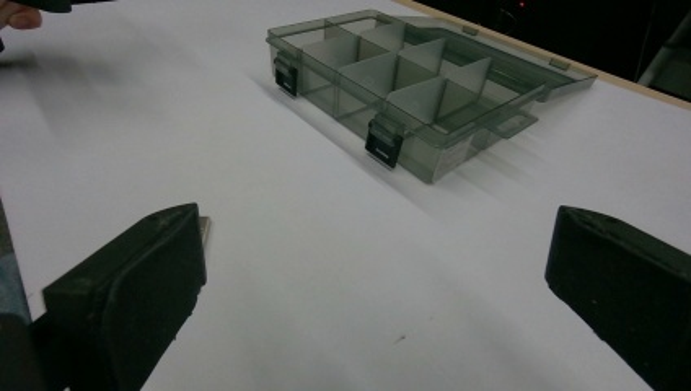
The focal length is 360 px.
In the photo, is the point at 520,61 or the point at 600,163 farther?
the point at 520,61

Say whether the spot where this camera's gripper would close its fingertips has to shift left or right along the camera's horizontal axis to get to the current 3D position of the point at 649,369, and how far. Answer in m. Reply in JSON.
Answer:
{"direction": "right", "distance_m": 0.048}

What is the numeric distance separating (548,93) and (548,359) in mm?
207

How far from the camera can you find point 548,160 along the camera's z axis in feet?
0.869

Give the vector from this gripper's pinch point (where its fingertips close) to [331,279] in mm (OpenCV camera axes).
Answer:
(-15, 36, 66)

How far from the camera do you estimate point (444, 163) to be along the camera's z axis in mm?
225

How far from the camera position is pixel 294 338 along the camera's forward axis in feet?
0.511

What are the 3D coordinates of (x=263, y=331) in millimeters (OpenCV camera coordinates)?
(-36, 61, 157)

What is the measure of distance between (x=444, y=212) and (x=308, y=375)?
0.404ft

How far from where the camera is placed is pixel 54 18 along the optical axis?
0.393 metres

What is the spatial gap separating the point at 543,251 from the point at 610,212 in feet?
0.225

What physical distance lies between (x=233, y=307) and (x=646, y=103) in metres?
0.417

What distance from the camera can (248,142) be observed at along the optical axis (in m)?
0.256

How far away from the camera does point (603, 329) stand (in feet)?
0.244

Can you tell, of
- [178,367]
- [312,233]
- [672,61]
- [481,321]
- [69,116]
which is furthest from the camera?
[672,61]

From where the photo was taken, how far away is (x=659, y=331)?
0.209 feet

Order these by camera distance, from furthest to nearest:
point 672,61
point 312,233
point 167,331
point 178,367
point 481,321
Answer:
point 672,61 > point 312,233 > point 481,321 > point 178,367 > point 167,331

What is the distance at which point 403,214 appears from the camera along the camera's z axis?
0.215m

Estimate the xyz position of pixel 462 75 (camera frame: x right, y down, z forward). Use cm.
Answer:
(9.1, -9.3, 27.4)

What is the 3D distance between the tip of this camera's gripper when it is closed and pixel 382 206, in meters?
0.107

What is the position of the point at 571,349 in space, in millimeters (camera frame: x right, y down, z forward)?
(104, 71, 161)

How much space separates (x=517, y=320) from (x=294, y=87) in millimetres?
232

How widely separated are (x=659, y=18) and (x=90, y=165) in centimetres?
186.3

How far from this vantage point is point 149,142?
0.811 feet

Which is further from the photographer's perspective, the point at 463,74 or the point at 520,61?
the point at 520,61

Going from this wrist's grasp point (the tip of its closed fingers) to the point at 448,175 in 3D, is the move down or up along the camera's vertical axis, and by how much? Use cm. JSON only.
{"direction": "up", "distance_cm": 2.0}

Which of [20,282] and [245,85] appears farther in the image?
[245,85]
